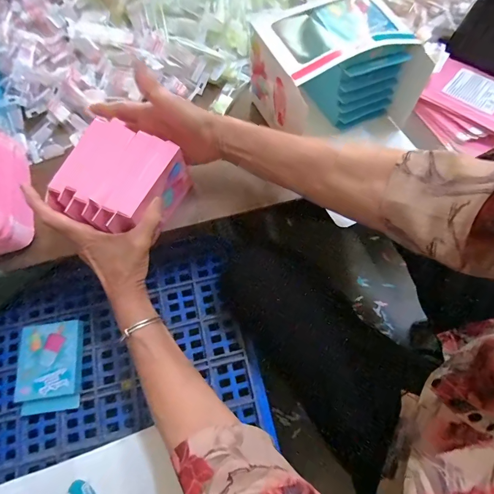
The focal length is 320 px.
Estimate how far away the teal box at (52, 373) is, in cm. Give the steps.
Opposite edges: (48, 323), (48, 412)
Physical span ≈ 12.9 cm
Span in the image = 412 - 323 = 89 px
Depth = focal length * physical span / span in the image = 320 * 12.9 / 89 = 46.4 cm
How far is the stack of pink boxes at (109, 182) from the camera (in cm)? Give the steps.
Opposite edges: (67, 155), (180, 203)
Physical span ≈ 14.6 cm
Span in the image = sqrt((180 - 67)^2 + (203 - 155)^2) = 123 px
Depth = focal length * physical span / span in the image = 320 * 14.6 / 123 = 38.0 cm
